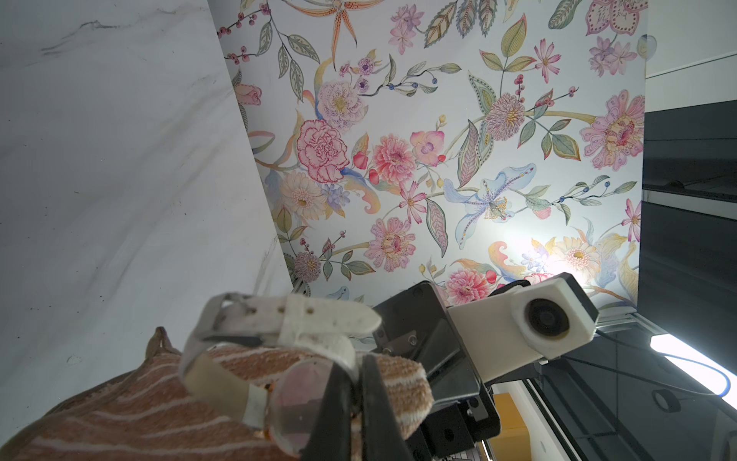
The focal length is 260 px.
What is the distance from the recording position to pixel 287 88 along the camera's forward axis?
2.110 feet

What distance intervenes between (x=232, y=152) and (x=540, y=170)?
0.729 metres

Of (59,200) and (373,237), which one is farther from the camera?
(373,237)

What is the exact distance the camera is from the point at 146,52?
0.361 metres

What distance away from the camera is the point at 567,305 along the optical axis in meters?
0.136

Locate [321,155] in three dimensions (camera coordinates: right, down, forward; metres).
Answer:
(-0.114, -0.170, 0.676)

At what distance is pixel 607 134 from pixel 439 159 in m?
0.403

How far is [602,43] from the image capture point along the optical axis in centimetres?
58.6

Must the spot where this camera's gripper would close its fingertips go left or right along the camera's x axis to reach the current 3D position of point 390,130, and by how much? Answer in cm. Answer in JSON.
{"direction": "right", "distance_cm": 6.4}

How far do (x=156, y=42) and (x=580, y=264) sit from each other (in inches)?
40.33

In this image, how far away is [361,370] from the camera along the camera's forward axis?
0.083 metres

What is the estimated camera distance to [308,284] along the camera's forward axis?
0.768 m

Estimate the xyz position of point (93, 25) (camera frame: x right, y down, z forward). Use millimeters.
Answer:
(-312, -215, 296)

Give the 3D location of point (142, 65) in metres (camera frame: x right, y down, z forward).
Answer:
(-0.304, -0.203, 0.352)

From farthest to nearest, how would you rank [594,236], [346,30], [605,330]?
[605,330]
[594,236]
[346,30]

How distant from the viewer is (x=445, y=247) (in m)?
0.721

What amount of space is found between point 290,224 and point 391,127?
365mm

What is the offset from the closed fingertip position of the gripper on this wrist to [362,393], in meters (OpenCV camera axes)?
(-0.001, -0.005, -0.021)

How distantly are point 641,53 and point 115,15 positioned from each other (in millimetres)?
984

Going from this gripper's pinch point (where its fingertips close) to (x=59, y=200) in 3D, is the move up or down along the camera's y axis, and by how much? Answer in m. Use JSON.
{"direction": "up", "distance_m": 0.071}

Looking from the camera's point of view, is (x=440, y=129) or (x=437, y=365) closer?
(x=437, y=365)

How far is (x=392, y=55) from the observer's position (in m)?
0.615

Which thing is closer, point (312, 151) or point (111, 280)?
point (111, 280)

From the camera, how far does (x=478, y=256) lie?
2.365 ft

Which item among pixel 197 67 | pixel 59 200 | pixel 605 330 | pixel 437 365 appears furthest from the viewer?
pixel 605 330

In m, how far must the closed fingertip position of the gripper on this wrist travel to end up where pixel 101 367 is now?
0.302

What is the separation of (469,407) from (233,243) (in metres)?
0.444
